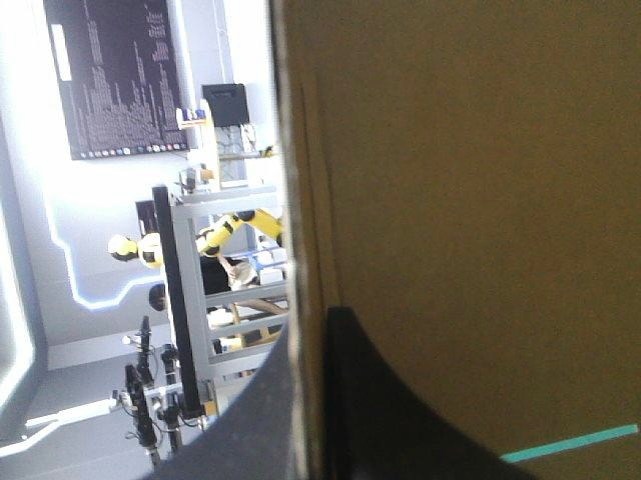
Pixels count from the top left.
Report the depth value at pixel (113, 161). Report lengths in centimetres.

461.8 centimetres, roughly.

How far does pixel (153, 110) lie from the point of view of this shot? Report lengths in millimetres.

Estimated at 4743 millimetres.

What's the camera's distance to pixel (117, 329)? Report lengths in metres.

Around 4.677 metres.

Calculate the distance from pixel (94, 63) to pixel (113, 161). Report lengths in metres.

That's roughly 0.905 metres.

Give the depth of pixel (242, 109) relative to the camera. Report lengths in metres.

Depth: 3.956 metres.

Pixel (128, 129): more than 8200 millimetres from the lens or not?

no

